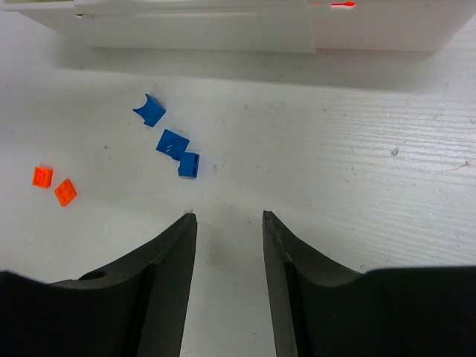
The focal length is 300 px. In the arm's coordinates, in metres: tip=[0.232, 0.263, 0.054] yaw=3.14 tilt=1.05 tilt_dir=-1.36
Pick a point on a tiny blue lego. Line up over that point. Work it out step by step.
Tiny blue lego: at (152, 111)
Spot straight below the gripper: (250, 219)
Error right in the picture ≈ -0.066 m
Error up in the picture ≈ 0.075 m
Picture right, in the arm's axes = (cos(yaw), sin(yaw)) = (cos(3.14), sin(3.14)) = (-1.000, 0.002)
Picture up, in the arm's axes = (-sin(yaw), cos(yaw)) = (-0.002, -1.000)
Move = error right * picture right + error up * picture up = -0.066 * (-1.000, 0.002) + 0.075 * (-0.002, -1.000) = (0.066, -0.075) m
Target = tip + move = (0.232, 0.263) + (0.066, -0.075) = (0.298, 0.188) m
Distance to move = sqrt(0.066^2 + (-0.075)^2) = 0.100 m
Lined up to begin with (within 0.02 m)? 0.100 >= 0.02, so no
